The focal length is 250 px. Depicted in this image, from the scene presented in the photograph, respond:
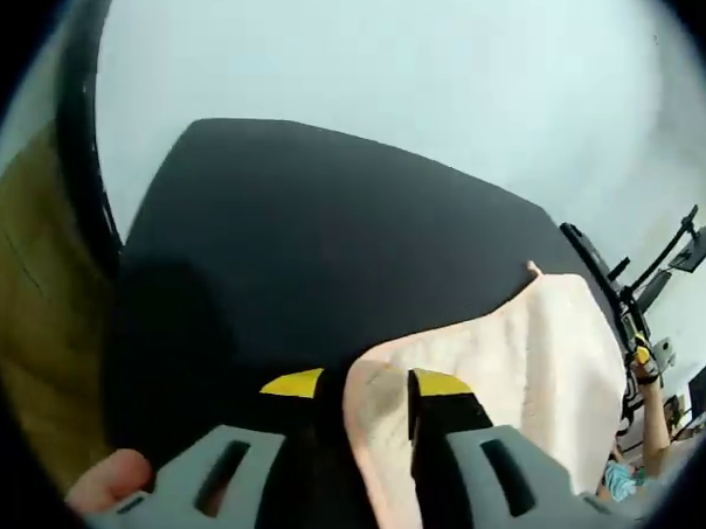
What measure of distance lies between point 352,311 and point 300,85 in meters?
0.33

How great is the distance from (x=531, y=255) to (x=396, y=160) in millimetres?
285

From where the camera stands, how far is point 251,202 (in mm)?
179

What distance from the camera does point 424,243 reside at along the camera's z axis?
0.23 m

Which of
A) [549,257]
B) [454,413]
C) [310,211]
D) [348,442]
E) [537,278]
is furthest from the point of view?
[549,257]

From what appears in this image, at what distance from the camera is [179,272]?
120mm

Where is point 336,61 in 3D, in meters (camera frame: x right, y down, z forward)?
(-0.029, -0.293, 0.268)

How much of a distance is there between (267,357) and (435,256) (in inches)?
6.80

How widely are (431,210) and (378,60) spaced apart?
25.3 cm

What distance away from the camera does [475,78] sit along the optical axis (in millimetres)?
330

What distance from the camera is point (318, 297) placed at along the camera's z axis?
0.15 metres

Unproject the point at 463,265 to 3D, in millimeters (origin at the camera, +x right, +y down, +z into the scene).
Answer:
(112, 1, 234)

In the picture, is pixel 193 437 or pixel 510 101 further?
pixel 510 101

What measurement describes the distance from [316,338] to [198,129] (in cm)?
28.4

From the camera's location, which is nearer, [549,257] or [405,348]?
[405,348]

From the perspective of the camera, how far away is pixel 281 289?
0.14 metres

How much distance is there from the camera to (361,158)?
0.31 metres

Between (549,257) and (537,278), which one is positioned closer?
(537,278)

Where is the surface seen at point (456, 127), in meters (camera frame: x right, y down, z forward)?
(0.212, -0.284, 0.424)

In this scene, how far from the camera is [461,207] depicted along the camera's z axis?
1.103 feet

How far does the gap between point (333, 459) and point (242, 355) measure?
6.8cm

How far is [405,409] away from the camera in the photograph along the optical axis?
118 millimetres

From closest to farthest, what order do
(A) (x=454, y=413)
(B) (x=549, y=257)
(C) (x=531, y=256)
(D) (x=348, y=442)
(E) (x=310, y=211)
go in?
(A) (x=454, y=413) → (D) (x=348, y=442) → (E) (x=310, y=211) → (C) (x=531, y=256) → (B) (x=549, y=257)
